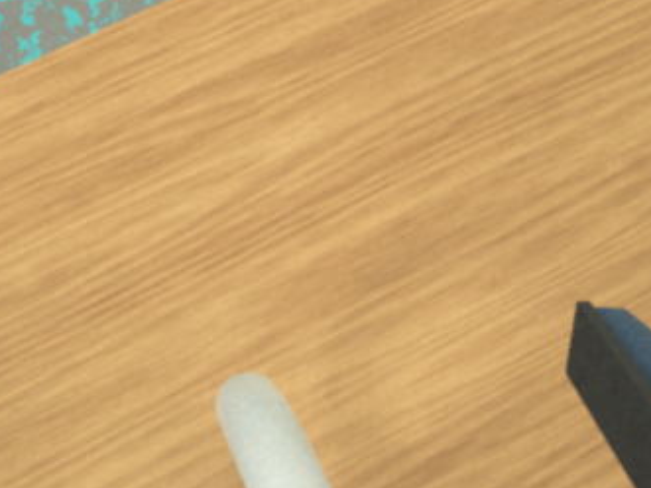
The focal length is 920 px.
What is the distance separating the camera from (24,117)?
7.68 inches

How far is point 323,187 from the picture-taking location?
0.660 feet

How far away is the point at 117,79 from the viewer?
7.83 inches

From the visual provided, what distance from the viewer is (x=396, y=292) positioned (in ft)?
0.66

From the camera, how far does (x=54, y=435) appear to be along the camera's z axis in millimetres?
186

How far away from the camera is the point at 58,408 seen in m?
0.19

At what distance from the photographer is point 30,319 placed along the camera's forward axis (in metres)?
0.19
